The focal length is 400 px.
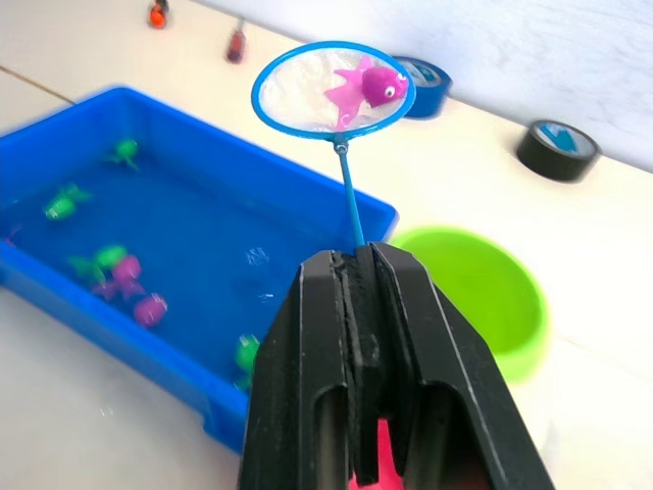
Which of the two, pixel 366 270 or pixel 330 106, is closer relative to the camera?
pixel 366 270

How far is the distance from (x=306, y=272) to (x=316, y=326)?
16 mm

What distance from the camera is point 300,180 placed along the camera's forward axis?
1.069 feet

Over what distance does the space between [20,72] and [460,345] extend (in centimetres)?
58.8

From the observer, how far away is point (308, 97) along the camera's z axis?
19.8 cm

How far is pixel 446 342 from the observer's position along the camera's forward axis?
0.202ft

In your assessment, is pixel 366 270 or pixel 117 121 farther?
pixel 117 121

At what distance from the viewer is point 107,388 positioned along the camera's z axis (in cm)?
24.9

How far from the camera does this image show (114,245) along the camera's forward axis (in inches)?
11.81

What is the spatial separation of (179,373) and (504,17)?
0.60m

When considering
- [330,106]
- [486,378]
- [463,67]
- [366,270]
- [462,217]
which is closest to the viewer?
[486,378]

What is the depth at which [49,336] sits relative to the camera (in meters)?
0.26

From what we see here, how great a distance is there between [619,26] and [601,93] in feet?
0.27

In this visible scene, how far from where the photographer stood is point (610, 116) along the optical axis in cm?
55.2

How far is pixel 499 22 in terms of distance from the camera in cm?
55.0

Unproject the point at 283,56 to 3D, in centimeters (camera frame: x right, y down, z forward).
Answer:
(-2.3, -9.9, 21.2)

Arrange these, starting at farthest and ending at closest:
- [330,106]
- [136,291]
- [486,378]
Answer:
[136,291] > [330,106] > [486,378]

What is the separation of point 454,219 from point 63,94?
1.489ft

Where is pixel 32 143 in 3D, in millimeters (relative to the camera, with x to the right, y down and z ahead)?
(-226, -75, 303)

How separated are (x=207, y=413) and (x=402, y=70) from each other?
0.703ft

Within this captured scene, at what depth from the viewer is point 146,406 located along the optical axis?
9.69 inches

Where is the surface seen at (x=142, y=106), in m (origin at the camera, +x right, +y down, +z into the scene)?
(-0.164, -0.120, 0.352)

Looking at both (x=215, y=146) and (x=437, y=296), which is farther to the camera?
(x=215, y=146)
